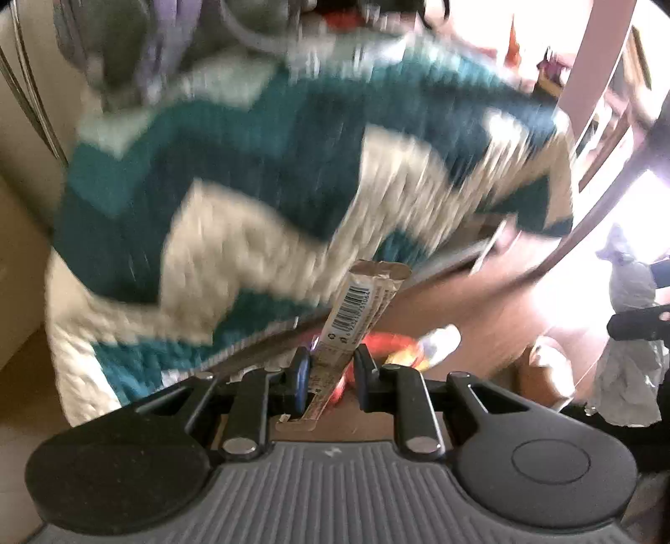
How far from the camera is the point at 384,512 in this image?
1.63 inches

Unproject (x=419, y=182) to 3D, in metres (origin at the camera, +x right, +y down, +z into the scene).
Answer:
(0.076, -0.082, 0.253)

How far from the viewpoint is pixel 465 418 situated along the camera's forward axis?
0.233ft

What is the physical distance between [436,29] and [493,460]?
709 mm

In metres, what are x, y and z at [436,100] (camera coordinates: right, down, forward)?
(0.112, -0.190, 0.283)

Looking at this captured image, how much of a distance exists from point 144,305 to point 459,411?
217mm

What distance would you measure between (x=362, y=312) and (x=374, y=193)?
0.132m

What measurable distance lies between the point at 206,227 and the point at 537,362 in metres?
0.573

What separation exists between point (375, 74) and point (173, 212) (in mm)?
275

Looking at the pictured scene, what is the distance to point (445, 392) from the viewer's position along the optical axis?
0.290 feet

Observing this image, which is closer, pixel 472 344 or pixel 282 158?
pixel 282 158

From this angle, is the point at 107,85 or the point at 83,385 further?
the point at 107,85

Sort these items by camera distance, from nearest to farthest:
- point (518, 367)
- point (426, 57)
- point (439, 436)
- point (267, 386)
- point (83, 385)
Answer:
point (439, 436), point (267, 386), point (83, 385), point (426, 57), point (518, 367)

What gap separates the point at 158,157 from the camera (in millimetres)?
245

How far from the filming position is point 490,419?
6.4 centimetres

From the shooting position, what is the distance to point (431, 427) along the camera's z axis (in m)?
0.065

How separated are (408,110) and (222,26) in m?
0.262

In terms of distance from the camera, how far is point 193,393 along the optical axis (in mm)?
80

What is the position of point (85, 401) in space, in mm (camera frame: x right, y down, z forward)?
(-224, 113, 203)

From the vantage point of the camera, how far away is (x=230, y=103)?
11.20 inches

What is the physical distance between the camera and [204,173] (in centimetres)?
22.8

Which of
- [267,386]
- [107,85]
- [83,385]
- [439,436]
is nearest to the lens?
[439,436]

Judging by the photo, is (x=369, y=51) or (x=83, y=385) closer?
(x=83, y=385)
